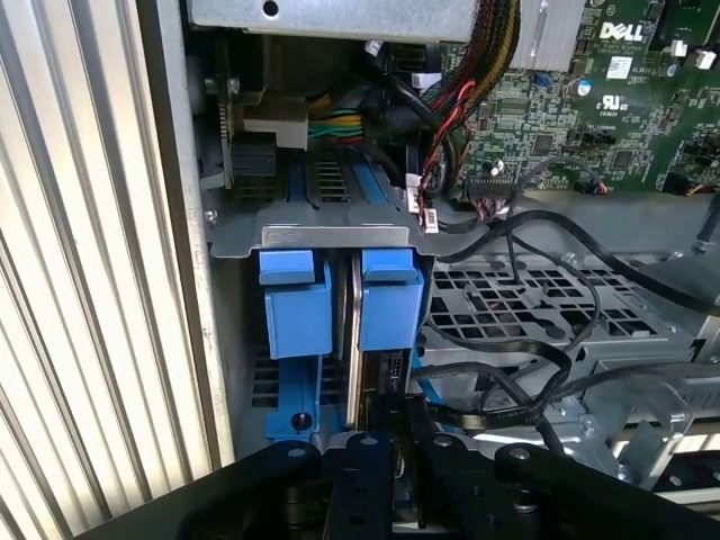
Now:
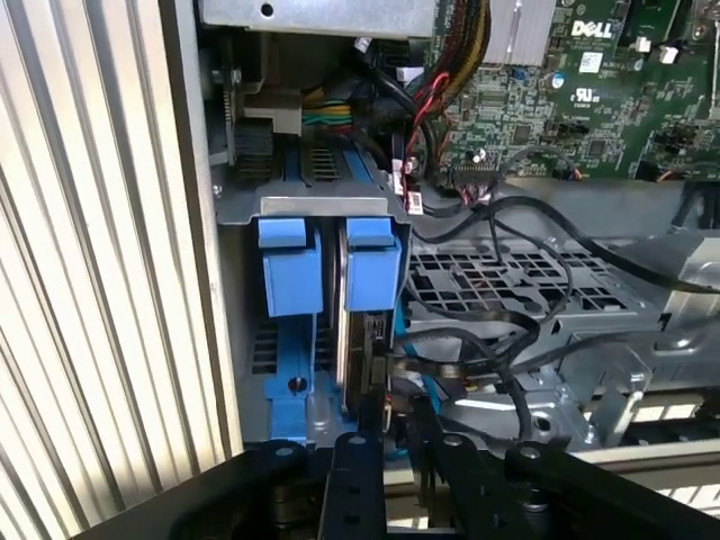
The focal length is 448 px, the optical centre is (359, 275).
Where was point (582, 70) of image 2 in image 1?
[609, 76]
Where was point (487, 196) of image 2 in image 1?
[504, 209]
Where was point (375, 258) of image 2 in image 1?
[393, 293]
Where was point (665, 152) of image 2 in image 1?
[695, 163]
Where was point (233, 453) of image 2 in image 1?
hidden
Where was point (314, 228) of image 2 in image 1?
[323, 260]
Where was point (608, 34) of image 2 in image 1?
[638, 37]
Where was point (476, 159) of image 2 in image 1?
[494, 171]
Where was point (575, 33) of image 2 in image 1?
[603, 35]
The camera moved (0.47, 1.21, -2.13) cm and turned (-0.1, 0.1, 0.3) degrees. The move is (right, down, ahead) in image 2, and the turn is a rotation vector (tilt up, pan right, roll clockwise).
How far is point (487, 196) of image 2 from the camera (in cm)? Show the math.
Same point in image 1: (504, 209)
Lens distortion: small
Without the rotation = (504, 209) rotated by (0.1, -0.1, -0.3) degrees = (503, 207)
Disparity in x = 503 - 487 = 16 px
Pixels from centre = 503 - 359 = 144 px
Depth = (focal length * move right - pixels from centre * move ahead) / disparity = (448 * 0.47 - 144 * (-2.13)) / 16 = (210.56 - (-306.72)) / 16 = 517.28 / 16 = 32.3 cm
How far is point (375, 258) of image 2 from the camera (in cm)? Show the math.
Same point in image 1: (393, 293)
Lens distortion: small
Without the rotation = (393, 293) rotated by (0.1, -0.1, -0.3) degrees = (392, 292)
Disparity in y = 292 - 258 = 34 px
Pixels from centre = 292 - 275 = 17 px
Depth = (focal length * move down - pixels from centre * move ahead) / disparity = (448 * 1.21 - 17 * (-2.13)) / 34 = (542.08 - (-36.21)) / 34 = 578.29 / 34 = 17.0 cm
